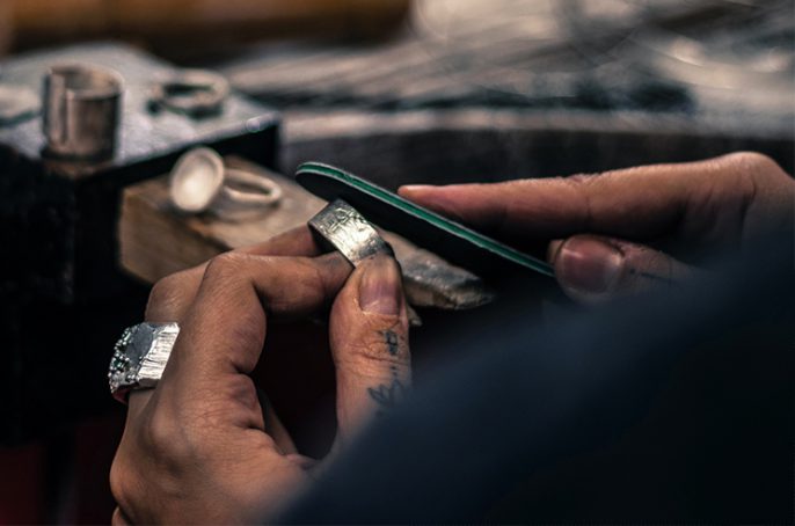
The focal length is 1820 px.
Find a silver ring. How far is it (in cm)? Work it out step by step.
Location: (219, 187)
Opposite edges: (170, 175), (278, 201)
Apparent span = √((278 - 170)² + (201 - 175)²) = 111 px
True span ≈ 3.4 cm
Distance = focal length · true span / apparent span = 1820 · 3.4 / 111 = 55.7 cm
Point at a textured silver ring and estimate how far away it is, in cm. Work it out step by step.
Location: (348, 232)
Opposite edges: (318, 212), (391, 253)
Apparent span = √((391 - 318)² + (253 - 212)²) = 84 px
True span ≈ 2.1 cm
Distance = focal length · true span / apparent span = 1820 · 2.1 / 84 = 45.5 cm
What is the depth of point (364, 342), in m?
0.431
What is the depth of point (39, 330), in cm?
59.1
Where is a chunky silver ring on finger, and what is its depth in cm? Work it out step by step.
Location: (140, 357)
Opposite edges: (112, 394), (170, 322)
Apparent span = √((170 - 112)² + (394 - 322)²) = 92 px
True span ≈ 2.3 cm
Distance = focal length · true span / apparent span = 1820 · 2.3 / 92 = 45.5 cm
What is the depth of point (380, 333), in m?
0.432
